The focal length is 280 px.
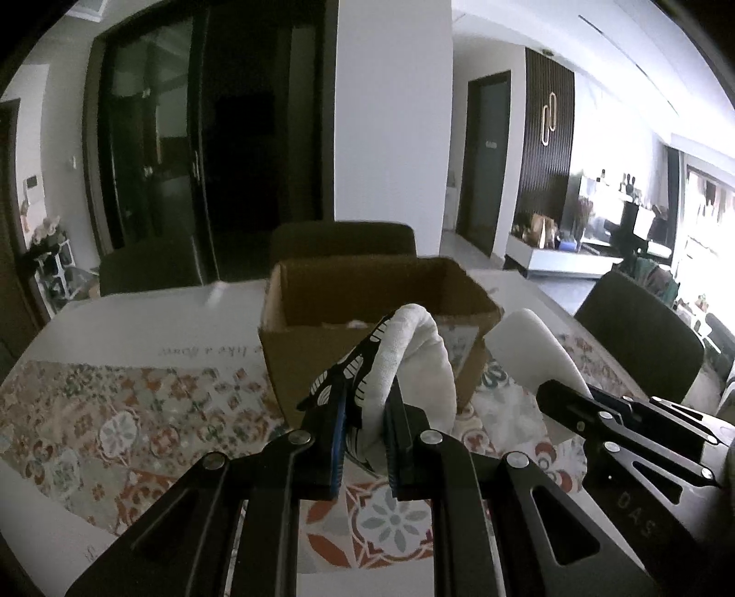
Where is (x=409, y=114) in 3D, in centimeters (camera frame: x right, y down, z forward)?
(22.8, -98.7, 114.3)

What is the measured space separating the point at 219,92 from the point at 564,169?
3000 millimetres

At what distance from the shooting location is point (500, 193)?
2542mm

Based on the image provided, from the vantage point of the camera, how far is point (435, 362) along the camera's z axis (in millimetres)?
163

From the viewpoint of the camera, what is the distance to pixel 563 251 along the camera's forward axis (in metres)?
2.112

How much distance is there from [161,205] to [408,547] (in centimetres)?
185.3

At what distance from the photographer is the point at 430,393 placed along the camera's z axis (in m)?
0.153

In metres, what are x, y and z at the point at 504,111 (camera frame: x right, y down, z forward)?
(1.468, -2.105, 2.138)

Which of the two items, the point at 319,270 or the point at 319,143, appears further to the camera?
the point at 319,143

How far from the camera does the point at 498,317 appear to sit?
26.1cm

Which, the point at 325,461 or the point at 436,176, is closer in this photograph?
the point at 325,461

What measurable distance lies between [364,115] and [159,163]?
118.0cm

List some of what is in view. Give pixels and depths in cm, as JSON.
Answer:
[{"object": "soft white sock", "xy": [414, 363], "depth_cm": 15.7}, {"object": "open box", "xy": [322, 349], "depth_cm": 24.6}]

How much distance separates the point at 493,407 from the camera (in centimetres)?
34.5

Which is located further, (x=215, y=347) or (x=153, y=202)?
(x=153, y=202)

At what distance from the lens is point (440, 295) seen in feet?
1.324

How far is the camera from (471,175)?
3.093 m

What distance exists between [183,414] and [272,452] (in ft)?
1.121
